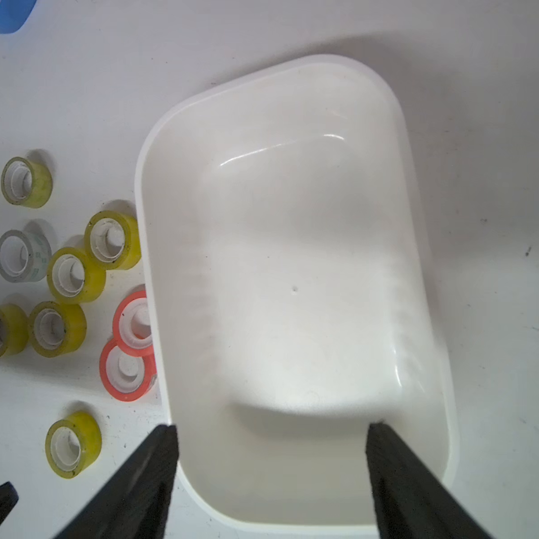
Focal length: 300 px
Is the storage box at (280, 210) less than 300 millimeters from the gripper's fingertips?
yes

